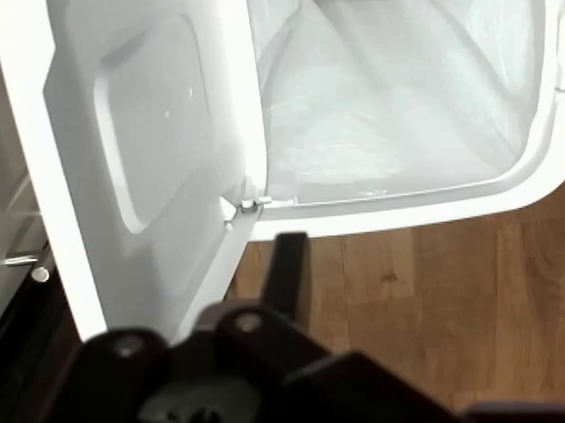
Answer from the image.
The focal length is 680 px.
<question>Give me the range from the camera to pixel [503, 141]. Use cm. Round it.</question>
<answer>Approximately 63 cm.</answer>
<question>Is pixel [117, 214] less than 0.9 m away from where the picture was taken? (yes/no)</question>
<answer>Yes</answer>
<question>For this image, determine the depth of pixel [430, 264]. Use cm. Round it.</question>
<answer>I'd say 141 cm.</answer>
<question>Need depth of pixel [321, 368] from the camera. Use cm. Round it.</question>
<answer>That's 10 cm.</answer>
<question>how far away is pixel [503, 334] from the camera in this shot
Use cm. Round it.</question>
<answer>Depth: 150 cm.</answer>
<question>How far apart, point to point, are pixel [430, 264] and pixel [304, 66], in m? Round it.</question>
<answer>roughly 0.76 m</answer>
